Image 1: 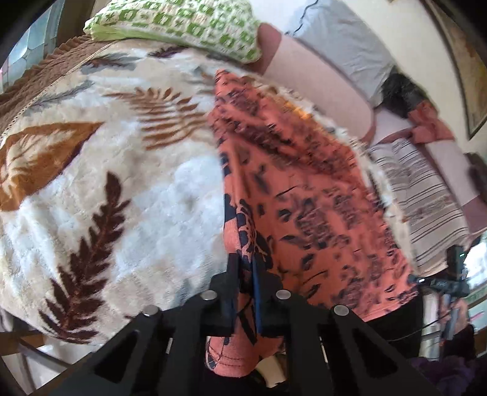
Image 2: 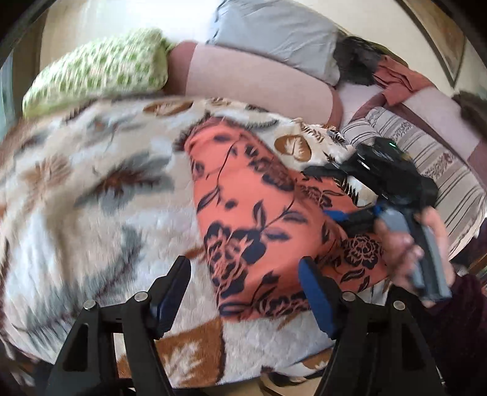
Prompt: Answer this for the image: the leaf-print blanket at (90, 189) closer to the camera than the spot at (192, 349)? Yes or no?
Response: No.

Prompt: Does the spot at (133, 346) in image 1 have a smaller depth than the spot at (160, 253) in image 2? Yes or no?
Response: Yes.

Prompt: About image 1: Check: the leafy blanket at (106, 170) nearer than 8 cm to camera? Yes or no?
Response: No.

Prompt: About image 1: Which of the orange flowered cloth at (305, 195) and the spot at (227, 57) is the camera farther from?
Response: The spot at (227, 57).

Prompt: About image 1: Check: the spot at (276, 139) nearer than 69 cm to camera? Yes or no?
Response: Yes.

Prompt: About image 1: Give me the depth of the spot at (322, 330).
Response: 5.8 cm.

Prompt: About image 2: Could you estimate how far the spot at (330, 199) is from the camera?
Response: 30.6 cm.

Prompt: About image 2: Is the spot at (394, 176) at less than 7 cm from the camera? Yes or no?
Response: No.

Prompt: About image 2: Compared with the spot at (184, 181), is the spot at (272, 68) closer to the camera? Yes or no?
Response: No.

